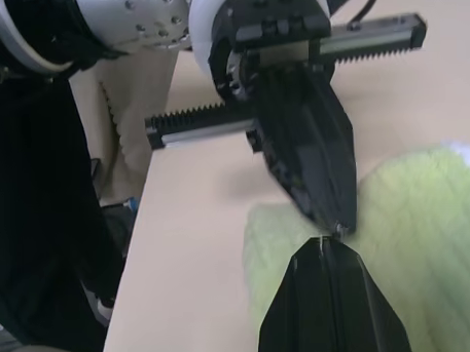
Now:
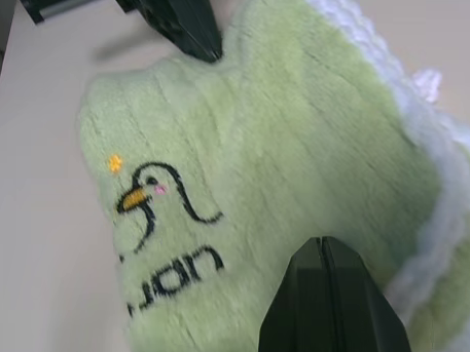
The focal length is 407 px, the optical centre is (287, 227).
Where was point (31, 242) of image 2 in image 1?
[155, 351]
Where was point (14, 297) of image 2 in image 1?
out of view
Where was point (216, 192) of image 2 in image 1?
out of view
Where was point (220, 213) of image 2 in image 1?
out of view
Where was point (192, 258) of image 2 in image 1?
out of view
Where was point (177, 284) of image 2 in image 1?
out of view
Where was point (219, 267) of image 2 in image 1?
out of view
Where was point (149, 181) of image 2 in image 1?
hidden
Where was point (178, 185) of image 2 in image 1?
hidden
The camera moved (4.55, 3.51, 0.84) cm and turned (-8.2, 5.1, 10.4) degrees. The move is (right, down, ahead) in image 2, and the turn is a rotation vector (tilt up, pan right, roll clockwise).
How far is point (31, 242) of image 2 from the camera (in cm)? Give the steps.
Match in image 1: (155, 351)
Lens distortion: small
Without the rotation = (155, 351) rotated by (8.2, -5.1, -10.4) degrees = (139, 317)
Shift in x = 139 - 31 = 108 px
Pixels from centre = 139 - 287 = -148 px
Depth = (focal length * move right - pixels from centre * move ahead) / shift = (407 * 4.55 - (-148) * 0.84) / 108 = (1851.85 - (-124.32)) / 108 = 1976.17 / 108 = 18.3 cm
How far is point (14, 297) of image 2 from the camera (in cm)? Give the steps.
Match in image 1: out of view, so can't triangulate
Depth by eye ~ 16.4 cm
